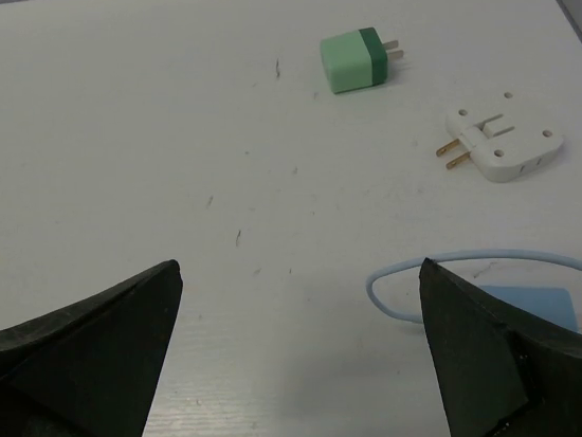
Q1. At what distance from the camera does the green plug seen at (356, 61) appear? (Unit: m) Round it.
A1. 0.30 m

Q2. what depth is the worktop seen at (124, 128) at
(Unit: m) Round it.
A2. 0.34 m

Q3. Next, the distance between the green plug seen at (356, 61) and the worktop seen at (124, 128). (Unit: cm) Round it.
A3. 19 cm

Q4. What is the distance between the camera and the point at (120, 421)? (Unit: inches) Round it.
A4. 4 in

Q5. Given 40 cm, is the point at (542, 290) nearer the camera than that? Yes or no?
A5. yes

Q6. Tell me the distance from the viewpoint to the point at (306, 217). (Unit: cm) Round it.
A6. 27 cm

